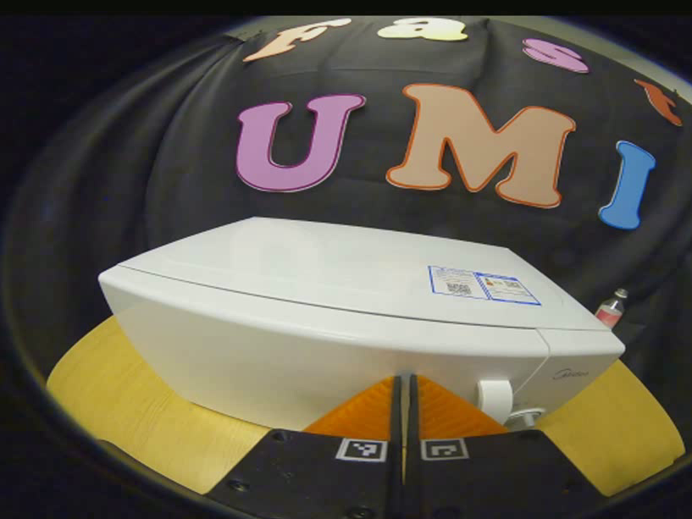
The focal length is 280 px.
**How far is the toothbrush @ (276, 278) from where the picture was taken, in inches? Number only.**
Not in view

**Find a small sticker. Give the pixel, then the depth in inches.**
(482, 284), 7.7 inches

